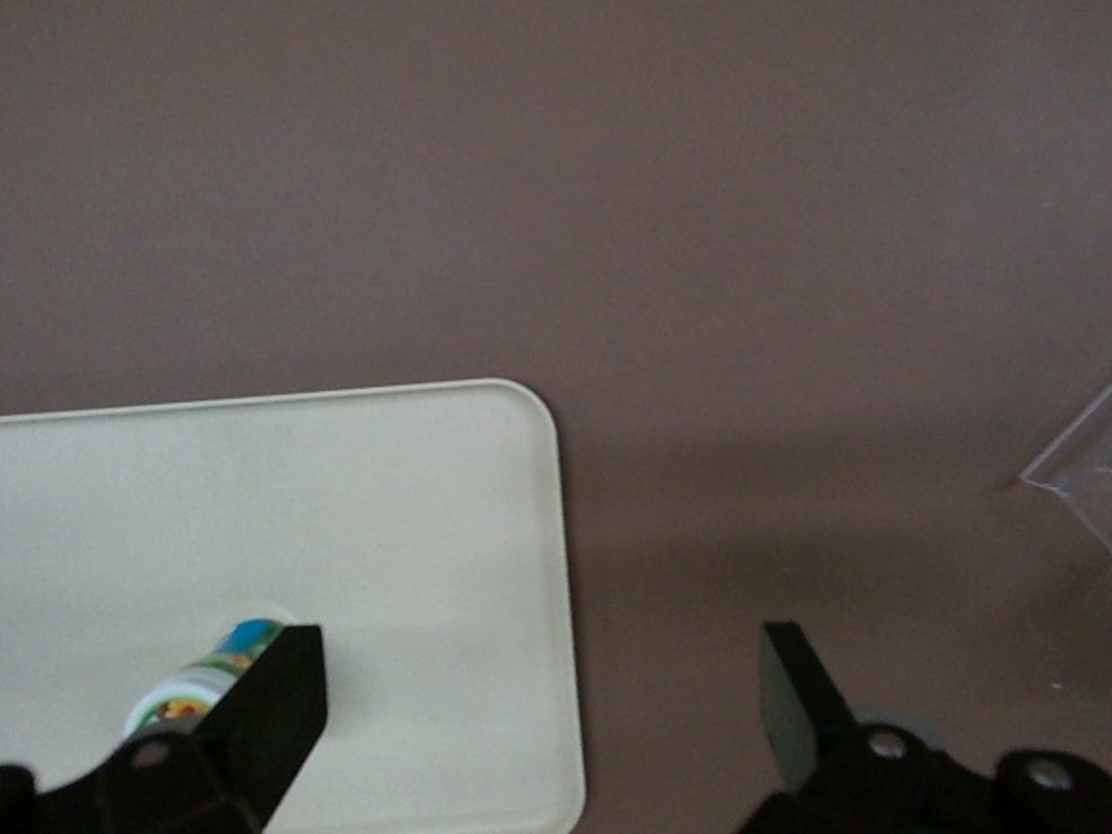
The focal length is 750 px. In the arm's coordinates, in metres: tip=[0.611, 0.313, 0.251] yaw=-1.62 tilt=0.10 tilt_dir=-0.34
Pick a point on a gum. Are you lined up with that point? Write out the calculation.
Gum: pixel (209, 671)
Going straight down, the gripper lands at: (566, 451)
Error right in the picture ~ -0.165 m
Error up in the picture ~ -0.086 m
Picture right, in the arm's axes = (cos(yaw), sin(yaw)) = (cos(-1.62), sin(-1.62)) = (-0.049, -0.999)
Picture up, in the arm's axes = (-sin(yaw), cos(yaw)) = (0.999, -0.049)
Move = error right * picture right + error up * picture up = -0.165 * (-0.049, -0.999) + (-0.086) * (0.999, -0.049) = (-0.078, 0.169) m
Target = tip + move = (0.611, 0.313) + (-0.078, 0.169) = (0.533, 0.482) m
Length of the move = sqrt((-0.078)**2 + 0.169**2) = 0.186 m
Lined up (within 0.02 m)? 0.186 >= 0.02, so no
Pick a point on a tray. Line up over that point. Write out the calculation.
Tray: pixel (353, 526)
Going straight down, the gripper lands at: (566, 451)
Error right in the picture ~ -0.119 m
Error up in the picture ~ -0.039 m
Picture right, in the arm's axes = (cos(yaw), sin(yaw)) = (cos(-1.62), sin(-1.62)) = (-0.049, -0.999)
Picture up, in the arm's axes = (-sin(yaw), cos(yaw)) = (0.999, -0.049)
Move = error right * picture right + error up * picture up = -0.119 * (-0.049, -0.999) + (-0.039) * (0.999, -0.049) = (-0.033, 0.121) m
Target = tip + move = (0.611, 0.313) + (-0.033, 0.121) = (0.578, 0.434) m
Length of the move = sqrt((-0.033)**2 + 0.121**2) = 0.125 m
Lined up to begin with (within 0.02 m)? 0.125 >= 0.02, so no
